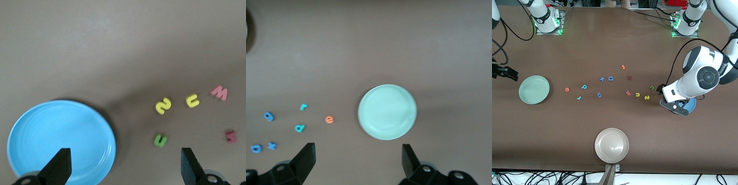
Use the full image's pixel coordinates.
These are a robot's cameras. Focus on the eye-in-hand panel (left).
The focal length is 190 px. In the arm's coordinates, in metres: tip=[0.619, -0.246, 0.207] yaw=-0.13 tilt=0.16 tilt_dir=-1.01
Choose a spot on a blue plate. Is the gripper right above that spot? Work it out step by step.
Blue plate: at (55, 137)
Going straight down, the gripper lands at: (122, 90)
Gap right in the picture ≈ -0.136 m
Gap up in the picture ≈ -0.086 m
Picture right, in the arm's axes = (cos(yaw), sin(yaw)) = (cos(-0.13), sin(-0.13)) = (0.992, -0.130)
Picture up, in the arm's axes = (-sin(yaw), cos(yaw)) = (0.130, 0.992)
Move = gap right · picture right + gap up · picture up = -0.136 · (0.992, -0.130) + (-0.086) · (0.130, 0.992) = (-0.146, -0.068) m
New position = tip + move = (0.619, -0.246) + (-0.146, -0.068) = (0.473, -0.314) m
Length of the move = √((-0.146)² + (-0.068)²) = 0.161 m
Lined up (within 0.02 m)? 0.161 ≥ 0.02, so no
